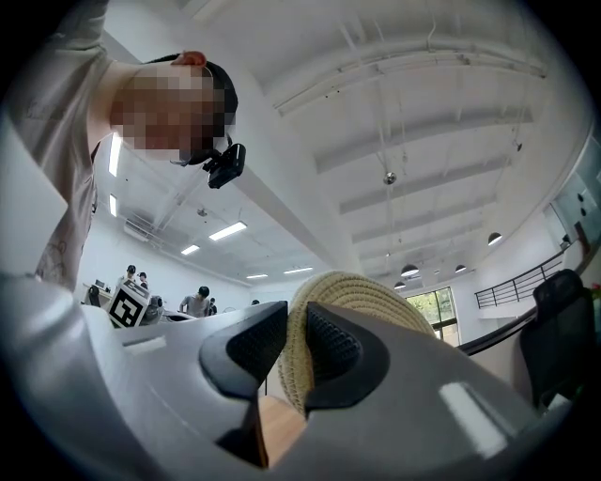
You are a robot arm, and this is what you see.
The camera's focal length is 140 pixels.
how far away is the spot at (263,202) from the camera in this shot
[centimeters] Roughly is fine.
About 121 cm.
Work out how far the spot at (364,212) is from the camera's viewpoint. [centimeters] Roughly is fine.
Roughly 366 cm.
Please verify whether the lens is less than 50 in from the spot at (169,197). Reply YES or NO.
NO
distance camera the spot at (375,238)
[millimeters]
Maybe 4334 mm.
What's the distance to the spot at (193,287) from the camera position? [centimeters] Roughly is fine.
Around 491 cm.
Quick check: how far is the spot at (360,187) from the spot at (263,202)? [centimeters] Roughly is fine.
My estimate is 260 cm.
